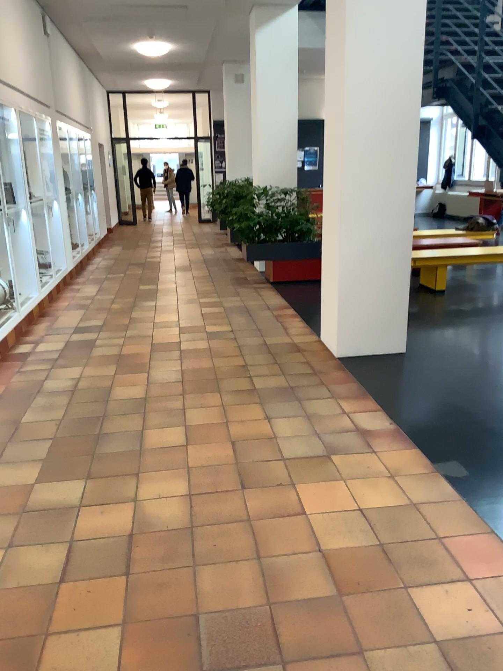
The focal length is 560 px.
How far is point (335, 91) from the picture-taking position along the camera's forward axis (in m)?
3.99

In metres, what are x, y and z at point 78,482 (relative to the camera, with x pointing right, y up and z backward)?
(-0.85, -0.76, -2.76)

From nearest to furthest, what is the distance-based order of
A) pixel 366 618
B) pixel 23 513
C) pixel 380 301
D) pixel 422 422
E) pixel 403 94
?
pixel 366 618, pixel 23 513, pixel 422 422, pixel 403 94, pixel 380 301

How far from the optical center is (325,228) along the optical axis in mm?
4277

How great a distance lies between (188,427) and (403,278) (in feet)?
7.17

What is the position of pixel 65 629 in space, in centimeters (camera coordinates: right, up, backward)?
(-63, -102, -188)

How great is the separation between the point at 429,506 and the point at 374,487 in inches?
10.5

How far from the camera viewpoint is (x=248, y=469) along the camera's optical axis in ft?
9.36

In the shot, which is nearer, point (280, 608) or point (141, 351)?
point (280, 608)

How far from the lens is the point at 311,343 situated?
4.85 metres

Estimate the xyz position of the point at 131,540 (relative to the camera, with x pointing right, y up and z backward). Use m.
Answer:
(-0.50, -0.88, -2.32)

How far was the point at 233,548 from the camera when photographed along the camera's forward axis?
2.26 meters

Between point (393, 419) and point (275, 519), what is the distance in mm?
1266

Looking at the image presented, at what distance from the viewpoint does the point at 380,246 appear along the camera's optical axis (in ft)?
14.1

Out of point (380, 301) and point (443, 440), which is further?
point (380, 301)

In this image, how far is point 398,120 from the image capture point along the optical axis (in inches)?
160

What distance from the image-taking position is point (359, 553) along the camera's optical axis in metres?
2.21

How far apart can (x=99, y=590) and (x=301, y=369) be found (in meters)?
2.47

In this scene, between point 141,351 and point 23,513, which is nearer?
point 23,513

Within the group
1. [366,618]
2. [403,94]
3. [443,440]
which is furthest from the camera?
[403,94]

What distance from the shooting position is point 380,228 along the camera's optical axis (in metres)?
4.27

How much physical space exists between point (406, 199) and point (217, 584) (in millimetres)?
3223

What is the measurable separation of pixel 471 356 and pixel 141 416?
8.52 ft
